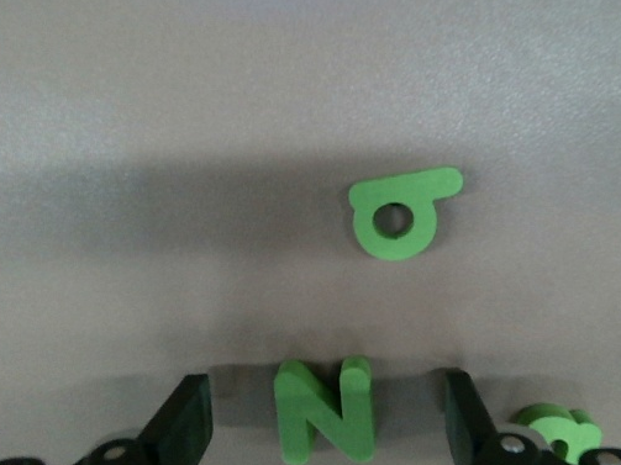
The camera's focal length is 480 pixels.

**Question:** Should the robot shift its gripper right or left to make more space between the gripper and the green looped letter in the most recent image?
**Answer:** left

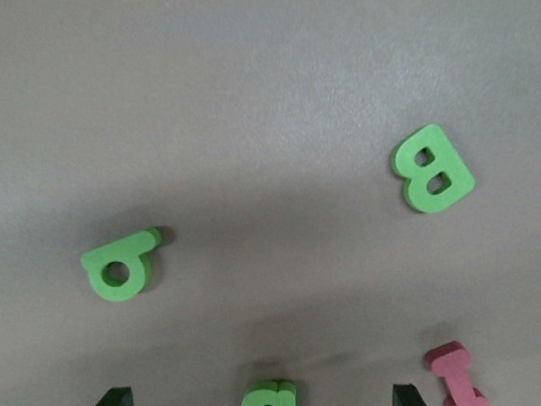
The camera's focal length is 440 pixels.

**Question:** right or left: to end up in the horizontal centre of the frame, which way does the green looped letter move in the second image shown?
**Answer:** right

